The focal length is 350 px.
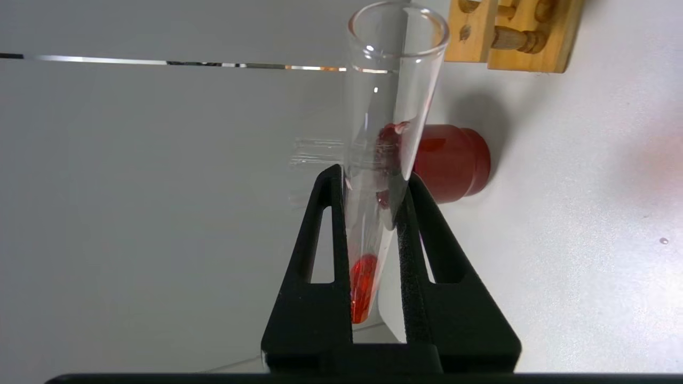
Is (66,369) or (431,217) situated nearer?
(431,217)

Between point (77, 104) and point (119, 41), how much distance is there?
0.242 feet

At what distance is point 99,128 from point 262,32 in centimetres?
19.5

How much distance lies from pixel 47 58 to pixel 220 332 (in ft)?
1.241

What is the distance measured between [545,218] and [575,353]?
0.108 metres

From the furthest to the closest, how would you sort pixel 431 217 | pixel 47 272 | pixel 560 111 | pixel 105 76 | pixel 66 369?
pixel 66 369 > pixel 47 272 > pixel 105 76 > pixel 560 111 > pixel 431 217

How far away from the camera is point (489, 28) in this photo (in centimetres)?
21.2

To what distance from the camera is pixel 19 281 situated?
0.366 meters

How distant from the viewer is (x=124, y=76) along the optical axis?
1.104 ft

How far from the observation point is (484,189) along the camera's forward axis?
0.337 meters

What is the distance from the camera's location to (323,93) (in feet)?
1.390

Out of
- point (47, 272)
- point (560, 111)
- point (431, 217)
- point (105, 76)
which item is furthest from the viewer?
point (47, 272)

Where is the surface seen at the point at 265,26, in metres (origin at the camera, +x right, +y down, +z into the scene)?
(-0.079, -0.176, 0.370)

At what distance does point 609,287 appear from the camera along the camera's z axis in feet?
0.790

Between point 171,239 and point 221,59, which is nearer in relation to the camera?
point 221,59

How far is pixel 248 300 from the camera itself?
0.485 m

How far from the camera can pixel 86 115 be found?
0.336 m

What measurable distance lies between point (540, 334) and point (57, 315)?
50.8cm

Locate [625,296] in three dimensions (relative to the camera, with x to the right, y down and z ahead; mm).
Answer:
(196, 73, 233)

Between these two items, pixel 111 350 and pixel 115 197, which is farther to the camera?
pixel 111 350

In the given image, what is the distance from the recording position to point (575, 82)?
0.812ft

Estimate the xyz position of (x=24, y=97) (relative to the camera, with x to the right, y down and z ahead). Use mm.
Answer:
(-288, -85, 313)

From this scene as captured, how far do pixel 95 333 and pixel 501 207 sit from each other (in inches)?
19.14
